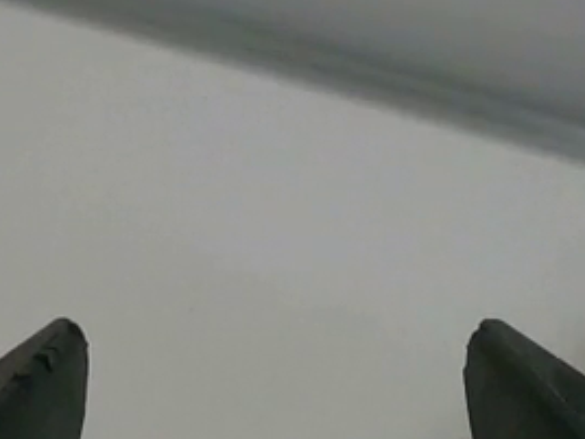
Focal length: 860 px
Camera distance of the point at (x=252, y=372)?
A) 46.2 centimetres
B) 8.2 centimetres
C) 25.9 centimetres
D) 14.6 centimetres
A
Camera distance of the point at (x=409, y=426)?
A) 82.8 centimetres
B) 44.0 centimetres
B
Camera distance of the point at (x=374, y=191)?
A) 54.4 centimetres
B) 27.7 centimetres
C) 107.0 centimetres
A
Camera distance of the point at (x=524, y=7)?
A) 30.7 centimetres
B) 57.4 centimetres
B
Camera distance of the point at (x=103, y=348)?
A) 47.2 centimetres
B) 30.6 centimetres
A
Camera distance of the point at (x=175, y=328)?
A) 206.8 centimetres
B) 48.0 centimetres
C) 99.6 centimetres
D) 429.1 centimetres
B
